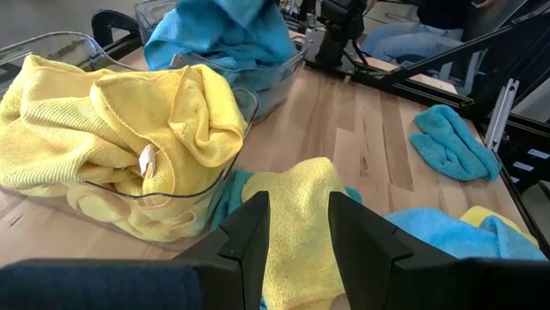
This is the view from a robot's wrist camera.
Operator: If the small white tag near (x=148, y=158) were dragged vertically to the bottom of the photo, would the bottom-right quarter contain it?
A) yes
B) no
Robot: B)
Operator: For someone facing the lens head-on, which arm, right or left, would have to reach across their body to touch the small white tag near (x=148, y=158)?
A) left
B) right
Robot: A)
